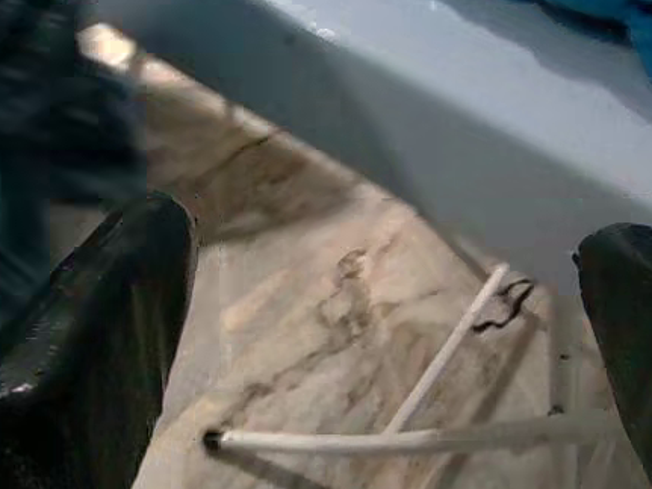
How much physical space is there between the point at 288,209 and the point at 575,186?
38.64 inches

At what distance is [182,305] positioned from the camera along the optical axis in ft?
0.314

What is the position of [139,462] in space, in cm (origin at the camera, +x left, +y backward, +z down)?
(2.4, -8.1, 2.8)

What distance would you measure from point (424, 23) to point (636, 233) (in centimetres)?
8.1

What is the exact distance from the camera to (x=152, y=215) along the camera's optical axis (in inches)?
3.56

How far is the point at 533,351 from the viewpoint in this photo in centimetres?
97.7

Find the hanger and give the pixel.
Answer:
(416, 436)

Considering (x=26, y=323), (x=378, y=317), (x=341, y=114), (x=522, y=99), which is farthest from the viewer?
(x=378, y=317)

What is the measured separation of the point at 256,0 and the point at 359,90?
0.124ft

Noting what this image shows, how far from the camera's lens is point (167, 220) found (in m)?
0.092

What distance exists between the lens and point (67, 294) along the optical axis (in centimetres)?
6.8

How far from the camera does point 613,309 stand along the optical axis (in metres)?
0.095

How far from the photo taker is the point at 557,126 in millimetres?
133

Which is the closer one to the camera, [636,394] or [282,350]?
[636,394]

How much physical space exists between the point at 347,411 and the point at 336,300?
184 millimetres

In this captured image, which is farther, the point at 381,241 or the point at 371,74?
the point at 381,241

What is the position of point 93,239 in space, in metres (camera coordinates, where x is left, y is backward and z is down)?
(0.030, -0.081, -0.001)

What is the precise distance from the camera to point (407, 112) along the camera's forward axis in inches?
5.89
